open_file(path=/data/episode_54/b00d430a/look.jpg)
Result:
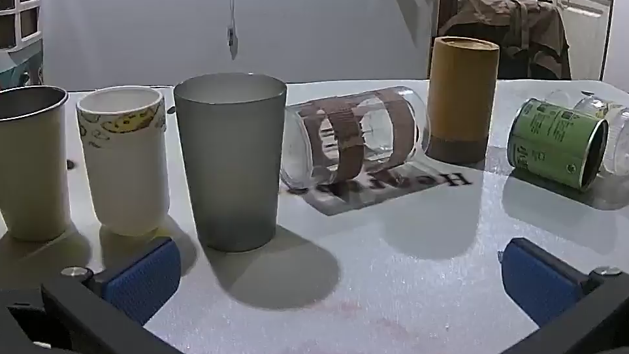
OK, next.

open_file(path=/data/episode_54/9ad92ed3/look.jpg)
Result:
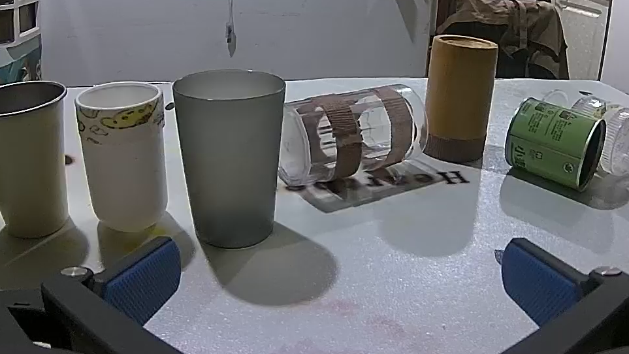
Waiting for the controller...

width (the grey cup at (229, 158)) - 65 mm.
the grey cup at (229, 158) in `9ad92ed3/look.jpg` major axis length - 128 mm.
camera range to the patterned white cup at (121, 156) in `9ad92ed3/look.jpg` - 304 mm.
